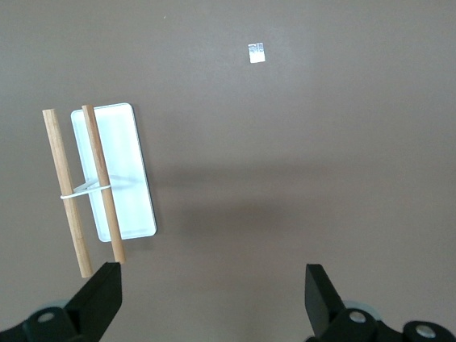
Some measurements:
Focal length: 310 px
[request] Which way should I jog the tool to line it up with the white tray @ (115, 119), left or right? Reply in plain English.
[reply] It's left for the white tray.
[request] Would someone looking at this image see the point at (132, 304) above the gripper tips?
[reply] No.
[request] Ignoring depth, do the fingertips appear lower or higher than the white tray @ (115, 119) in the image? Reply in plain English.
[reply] The fingertips are lower in the image.
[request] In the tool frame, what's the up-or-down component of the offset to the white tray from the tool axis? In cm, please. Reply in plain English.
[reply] About 8.4 cm up.
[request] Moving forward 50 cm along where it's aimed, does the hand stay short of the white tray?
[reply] No
